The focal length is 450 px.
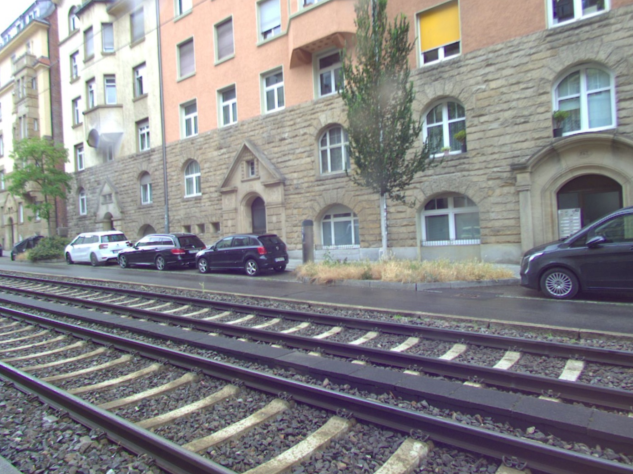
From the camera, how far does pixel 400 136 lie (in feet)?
44.6

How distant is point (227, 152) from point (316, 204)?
6.08 meters

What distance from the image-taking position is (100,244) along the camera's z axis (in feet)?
69.4

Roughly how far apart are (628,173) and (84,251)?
2198 centimetres

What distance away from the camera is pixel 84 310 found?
29.6ft

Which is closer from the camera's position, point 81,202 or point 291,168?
point 291,168

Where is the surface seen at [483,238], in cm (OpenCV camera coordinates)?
(542, 4, 1530)

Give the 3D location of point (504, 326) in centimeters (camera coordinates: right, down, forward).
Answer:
(588, 276, 1485)

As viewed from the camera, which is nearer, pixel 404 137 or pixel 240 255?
pixel 404 137

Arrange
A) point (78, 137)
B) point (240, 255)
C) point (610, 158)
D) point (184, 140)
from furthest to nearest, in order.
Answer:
point (78, 137)
point (184, 140)
point (240, 255)
point (610, 158)

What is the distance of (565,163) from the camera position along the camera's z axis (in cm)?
1394

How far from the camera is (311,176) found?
19390 mm

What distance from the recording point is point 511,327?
48.3 feet

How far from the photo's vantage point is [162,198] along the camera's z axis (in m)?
25.9

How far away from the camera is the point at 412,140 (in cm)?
1362

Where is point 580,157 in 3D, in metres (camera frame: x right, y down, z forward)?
(7.56, -2.23, 13.72)

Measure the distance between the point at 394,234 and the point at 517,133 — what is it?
5.18 metres

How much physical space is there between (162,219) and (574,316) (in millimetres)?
22478

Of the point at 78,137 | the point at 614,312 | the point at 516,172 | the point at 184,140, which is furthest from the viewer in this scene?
the point at 78,137

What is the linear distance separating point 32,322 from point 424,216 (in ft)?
43.1

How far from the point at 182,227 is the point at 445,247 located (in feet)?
48.4

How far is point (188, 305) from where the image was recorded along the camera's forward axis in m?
9.89

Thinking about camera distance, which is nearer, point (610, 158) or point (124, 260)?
point (610, 158)
